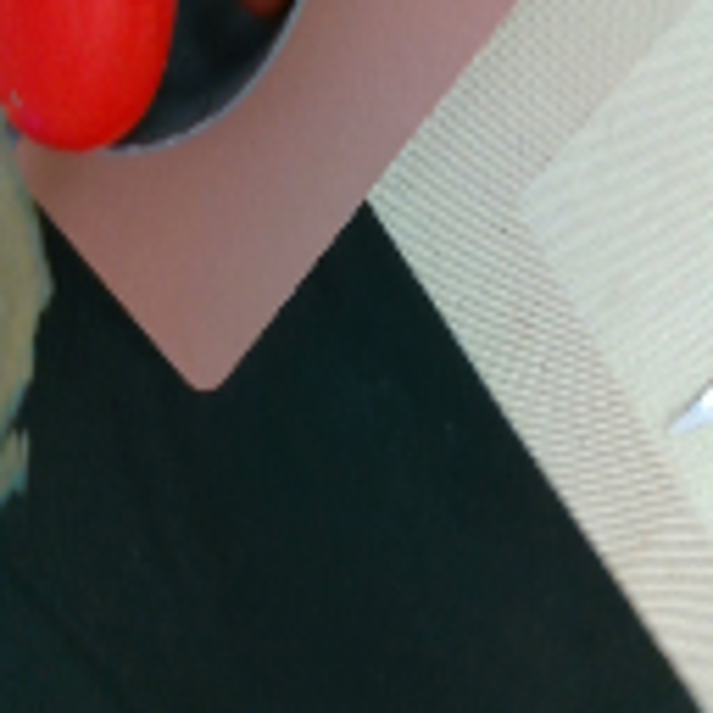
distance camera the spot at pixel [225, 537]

32.1 centimeters from the camera.

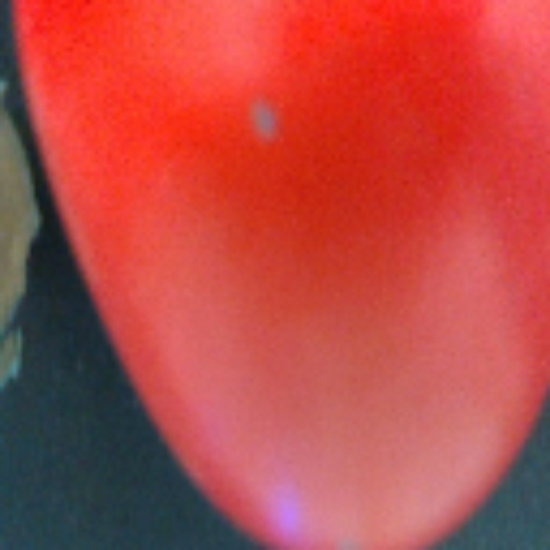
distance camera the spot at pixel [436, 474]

4.4 centimeters from the camera.

